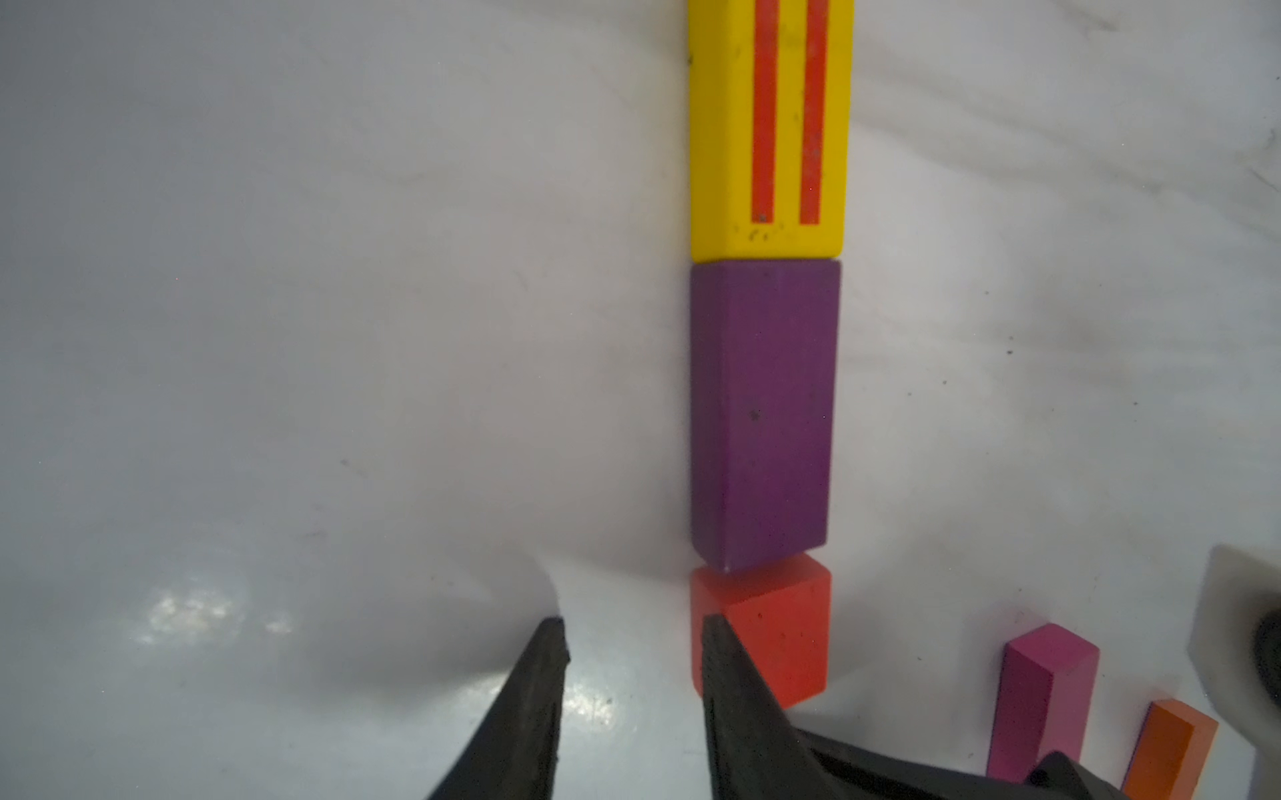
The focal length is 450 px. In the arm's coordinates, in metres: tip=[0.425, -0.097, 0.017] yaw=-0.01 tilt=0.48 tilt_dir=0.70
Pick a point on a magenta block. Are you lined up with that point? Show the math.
Magenta block: at (1051, 659)
Going straight down, the gripper lands at: (623, 621)
Error right in the picture ≈ 0.154 m
Error up in the picture ≈ -0.046 m
Picture right, in the arm's axes = (cos(yaw), sin(yaw)) = (cos(-0.01), sin(-0.01)) = (1.000, -0.010)
Picture up, in the arm's axes = (-sin(yaw), cos(yaw)) = (0.010, 1.000)
Move = error right * picture right + error up * picture up = 0.154 * (1.000, -0.010) + (-0.046) * (0.010, 1.000) = (0.154, -0.048) m
New position = tip + move = (0.425, -0.097) + (0.154, -0.048) = (0.579, -0.145) m
Length of the move = sqrt(0.154^2 + (-0.048)^2) = 0.161 m
Lined up (within 0.02 m)? 0.161 >= 0.02, so no
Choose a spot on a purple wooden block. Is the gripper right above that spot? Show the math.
Purple wooden block: at (762, 307)
Going straight down, the gripper lands at: (623, 621)
Error right in the picture ≈ 0.022 m
Error up in the picture ≈ 0.066 m
Picture right, in the arm's axes = (cos(yaw), sin(yaw)) = (cos(-0.01), sin(-0.01)) = (1.000, -0.010)
Picture up, in the arm's axes = (-sin(yaw), cos(yaw)) = (0.010, 1.000)
Move = error right * picture right + error up * picture up = 0.022 * (1.000, -0.010) + 0.066 * (0.010, 1.000) = (0.023, 0.066) m
New position = tip + move = (0.425, -0.097) + (0.023, 0.066) = (0.448, -0.031) m
Length of the move = sqrt(0.023^2 + 0.066^2) = 0.070 m
Lined up (within 0.02 m)? 0.070 >= 0.02, so no
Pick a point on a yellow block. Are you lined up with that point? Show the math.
Yellow block: at (771, 51)
Going straight down, the gripper lands at: (623, 621)
Error right in the picture ≈ 0.021 m
Error up in the picture ≈ 0.106 m
Picture right, in the arm's axes = (cos(yaw), sin(yaw)) = (cos(-0.01), sin(-0.01)) = (1.000, -0.010)
Picture up, in the arm's axes = (-sin(yaw), cos(yaw)) = (0.010, 1.000)
Move = error right * picture right + error up * picture up = 0.021 * (1.000, -0.010) + 0.106 * (0.010, 1.000) = (0.022, 0.106) m
New position = tip + move = (0.425, -0.097) + (0.022, 0.106) = (0.447, 0.009) m
Length of the move = sqrt(0.022^2 + 0.106^2) = 0.108 m
Lined up (within 0.02 m)? 0.108 >= 0.02, so no
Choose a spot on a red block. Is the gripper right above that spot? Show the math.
Red block: at (771, 601)
Going straight down, the gripper lands at: (623, 621)
Error right in the picture ≈ 0.027 m
Error up in the picture ≈ 0.008 m
Picture right, in the arm's axes = (cos(yaw), sin(yaw)) = (cos(-0.01), sin(-0.01)) = (1.000, -0.010)
Picture up, in the arm's axes = (-sin(yaw), cos(yaw)) = (0.010, 1.000)
Move = error right * picture right + error up * picture up = 0.027 * (1.000, -0.010) + 0.008 * (0.010, 1.000) = (0.027, 0.008) m
New position = tip + move = (0.425, -0.097) + (0.027, 0.008) = (0.452, -0.089) m
Length of the move = sqrt(0.027^2 + 0.008^2) = 0.028 m
Lined up (within 0.02 m)? 0.028 >= 0.02, so no
